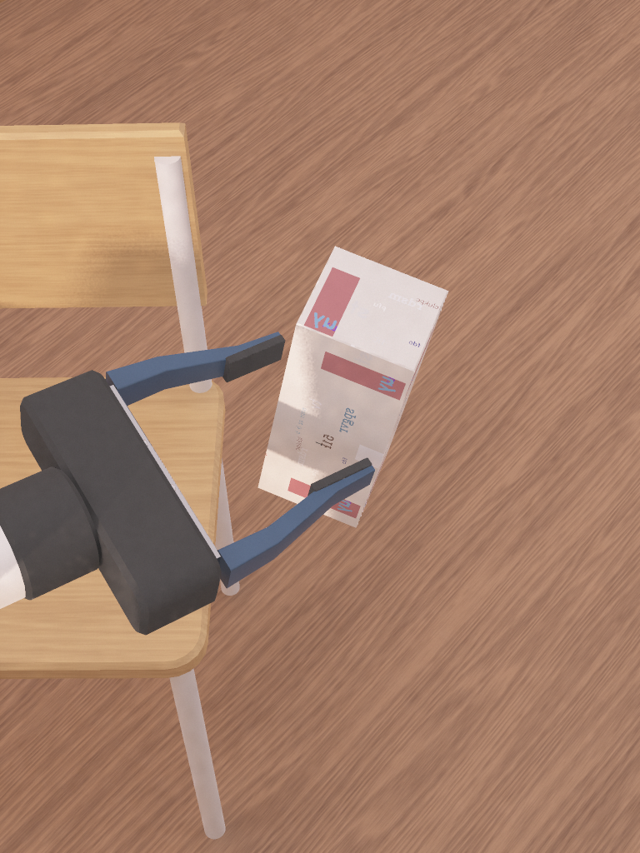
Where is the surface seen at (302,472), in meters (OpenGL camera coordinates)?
(-0.012, -0.030, -0.901)

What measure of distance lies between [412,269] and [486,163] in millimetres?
332

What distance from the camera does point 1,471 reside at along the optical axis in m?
1.627

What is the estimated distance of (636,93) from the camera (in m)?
2.802

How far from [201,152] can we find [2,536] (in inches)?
81.14

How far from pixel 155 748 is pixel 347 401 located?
1194mm

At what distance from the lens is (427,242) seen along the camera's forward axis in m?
2.534

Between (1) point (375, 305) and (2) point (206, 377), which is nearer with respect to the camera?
(1) point (375, 305)

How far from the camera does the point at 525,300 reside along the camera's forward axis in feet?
7.974

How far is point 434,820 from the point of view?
5.954ft

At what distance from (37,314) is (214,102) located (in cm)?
66.7

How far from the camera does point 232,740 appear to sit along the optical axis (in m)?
1.897

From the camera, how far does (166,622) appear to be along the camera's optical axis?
78.3cm

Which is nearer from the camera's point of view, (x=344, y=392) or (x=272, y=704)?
(x=344, y=392)

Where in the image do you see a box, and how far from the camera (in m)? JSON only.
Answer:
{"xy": [348, 376], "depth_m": 0.800}

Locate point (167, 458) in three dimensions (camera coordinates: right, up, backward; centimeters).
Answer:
(-18.1, -3.8, -163.3)

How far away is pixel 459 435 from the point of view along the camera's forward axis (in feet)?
7.337

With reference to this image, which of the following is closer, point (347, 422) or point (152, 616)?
point (152, 616)
